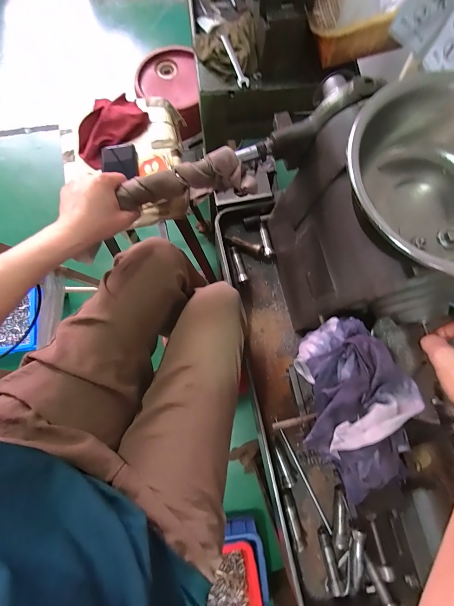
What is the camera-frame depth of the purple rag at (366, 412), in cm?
29.4
